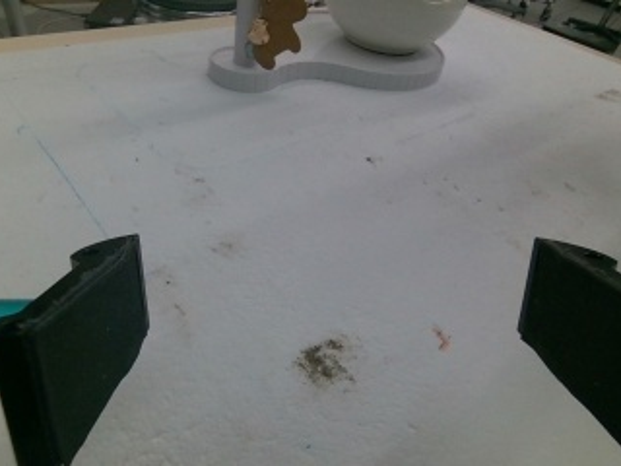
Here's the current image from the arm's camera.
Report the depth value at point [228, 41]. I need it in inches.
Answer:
It's about 15.9 in away.
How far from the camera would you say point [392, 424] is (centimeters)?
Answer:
It's roughly 15.6 cm from the lens.
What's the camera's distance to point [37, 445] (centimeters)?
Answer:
It's 5.8 cm away.
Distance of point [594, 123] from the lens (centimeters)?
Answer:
Approximately 40.3 cm.
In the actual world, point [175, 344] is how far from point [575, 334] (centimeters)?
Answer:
Somewhere around 13.6 cm.
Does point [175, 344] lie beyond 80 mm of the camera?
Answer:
yes
